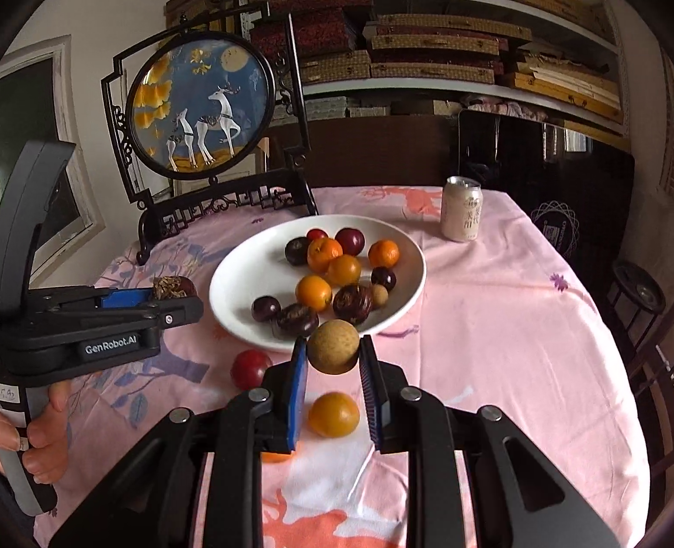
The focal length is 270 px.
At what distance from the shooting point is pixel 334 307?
264 mm

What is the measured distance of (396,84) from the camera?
2.910ft

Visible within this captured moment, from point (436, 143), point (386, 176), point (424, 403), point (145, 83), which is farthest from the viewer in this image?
point (386, 176)

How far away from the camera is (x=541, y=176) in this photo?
1601 millimetres

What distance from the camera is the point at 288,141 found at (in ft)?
3.695

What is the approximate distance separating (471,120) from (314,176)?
73.0 cm

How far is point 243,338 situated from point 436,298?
0.207 m

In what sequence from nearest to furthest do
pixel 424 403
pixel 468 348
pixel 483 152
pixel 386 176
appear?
pixel 424 403
pixel 468 348
pixel 483 152
pixel 386 176

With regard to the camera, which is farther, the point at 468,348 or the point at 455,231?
the point at 455,231

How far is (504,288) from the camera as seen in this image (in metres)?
0.278

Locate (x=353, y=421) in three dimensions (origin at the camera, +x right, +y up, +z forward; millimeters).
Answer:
(12, -104, 169)

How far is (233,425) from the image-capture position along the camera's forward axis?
6.0 centimetres

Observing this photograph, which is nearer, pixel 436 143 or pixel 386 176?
pixel 436 143

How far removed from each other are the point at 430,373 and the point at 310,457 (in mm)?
123

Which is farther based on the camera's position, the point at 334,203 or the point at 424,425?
the point at 334,203

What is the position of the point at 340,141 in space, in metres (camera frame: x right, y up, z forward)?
(0.014, 0.574, 1.067)

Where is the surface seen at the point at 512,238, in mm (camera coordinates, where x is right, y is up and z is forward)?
(284, 58, 366)

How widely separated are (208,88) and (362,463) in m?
0.584

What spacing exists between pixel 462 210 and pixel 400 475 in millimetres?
340

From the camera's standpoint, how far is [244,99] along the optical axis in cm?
40.1

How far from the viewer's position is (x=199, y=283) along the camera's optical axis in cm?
35.0

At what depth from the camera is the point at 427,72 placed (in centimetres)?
81.4

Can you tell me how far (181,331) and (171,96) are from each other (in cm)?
42.9
